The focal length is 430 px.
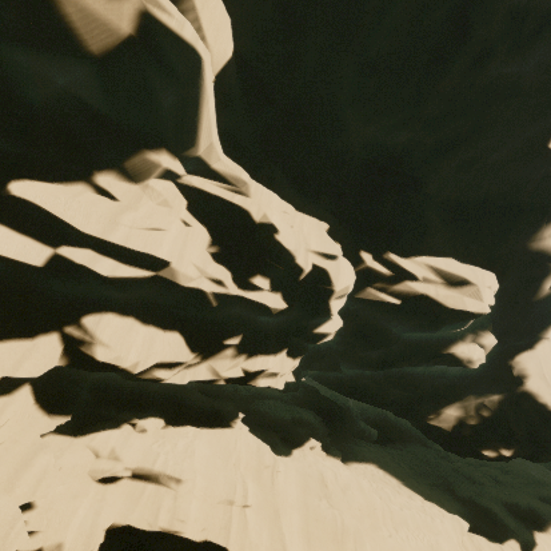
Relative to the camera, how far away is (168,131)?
10.9 m

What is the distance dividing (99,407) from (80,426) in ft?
2.46

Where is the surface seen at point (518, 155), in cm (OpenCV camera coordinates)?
(1163, -576, 1871)

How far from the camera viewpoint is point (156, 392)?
1522 centimetres

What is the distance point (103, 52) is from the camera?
26.1ft

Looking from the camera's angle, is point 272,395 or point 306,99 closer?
point 306,99

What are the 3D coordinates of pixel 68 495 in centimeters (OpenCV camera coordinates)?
(-474, 510, 1123)

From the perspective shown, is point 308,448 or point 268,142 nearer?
point 268,142

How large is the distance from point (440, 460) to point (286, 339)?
52.9 feet

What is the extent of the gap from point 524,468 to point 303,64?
27.6 m

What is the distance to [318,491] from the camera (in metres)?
16.0

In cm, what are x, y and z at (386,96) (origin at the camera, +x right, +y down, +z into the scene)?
(490, -790, 1775)

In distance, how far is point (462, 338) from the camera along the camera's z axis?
2098 cm

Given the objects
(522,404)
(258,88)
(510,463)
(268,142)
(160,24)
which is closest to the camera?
(160,24)

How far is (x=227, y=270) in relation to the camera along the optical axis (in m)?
12.8

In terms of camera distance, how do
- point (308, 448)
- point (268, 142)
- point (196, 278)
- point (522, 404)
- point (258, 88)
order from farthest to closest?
point (522, 404) > point (308, 448) > point (268, 142) > point (258, 88) > point (196, 278)

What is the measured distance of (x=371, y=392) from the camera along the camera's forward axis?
2674cm

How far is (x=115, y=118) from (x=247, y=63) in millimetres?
6804

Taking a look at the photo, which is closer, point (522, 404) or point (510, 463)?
point (522, 404)

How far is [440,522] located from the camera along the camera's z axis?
18.3m

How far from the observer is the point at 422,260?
18.4m

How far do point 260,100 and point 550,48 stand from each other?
43.6 ft

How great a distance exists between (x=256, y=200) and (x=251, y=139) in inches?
132
